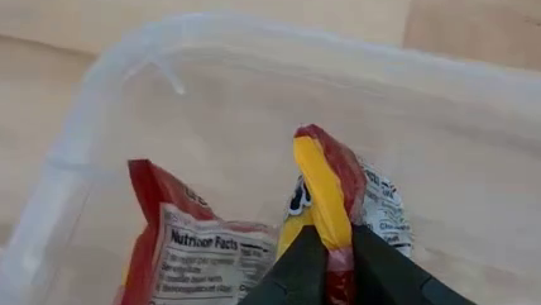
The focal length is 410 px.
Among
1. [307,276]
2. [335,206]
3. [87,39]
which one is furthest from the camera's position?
[87,39]

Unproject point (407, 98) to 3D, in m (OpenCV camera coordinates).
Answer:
(0.087, -0.034, 0.255)

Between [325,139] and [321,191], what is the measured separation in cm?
1.9

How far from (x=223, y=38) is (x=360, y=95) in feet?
0.336

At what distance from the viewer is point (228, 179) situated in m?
0.257

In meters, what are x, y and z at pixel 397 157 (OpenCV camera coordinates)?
(0.078, 0.003, 0.245)

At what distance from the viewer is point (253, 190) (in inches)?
9.95

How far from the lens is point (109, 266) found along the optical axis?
0.830ft

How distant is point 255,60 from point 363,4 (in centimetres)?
8.3

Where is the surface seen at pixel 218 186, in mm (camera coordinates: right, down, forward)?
(-32, 21, 257)

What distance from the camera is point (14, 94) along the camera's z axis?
0.299 metres

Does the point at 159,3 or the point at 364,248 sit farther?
the point at 159,3

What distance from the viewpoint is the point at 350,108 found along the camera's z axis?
259 mm

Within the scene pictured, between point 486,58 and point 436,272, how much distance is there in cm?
13.9

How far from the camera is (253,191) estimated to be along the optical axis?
0.828 ft

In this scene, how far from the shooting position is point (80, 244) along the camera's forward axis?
260 millimetres

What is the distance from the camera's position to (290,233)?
11.2cm

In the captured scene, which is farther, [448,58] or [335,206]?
[448,58]

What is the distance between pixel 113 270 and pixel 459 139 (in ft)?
0.737

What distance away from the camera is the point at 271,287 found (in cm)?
6.9

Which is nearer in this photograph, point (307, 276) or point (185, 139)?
point (307, 276)

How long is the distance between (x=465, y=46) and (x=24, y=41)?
0.308 meters

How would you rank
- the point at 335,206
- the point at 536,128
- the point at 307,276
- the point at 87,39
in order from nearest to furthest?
the point at 307,276, the point at 335,206, the point at 536,128, the point at 87,39
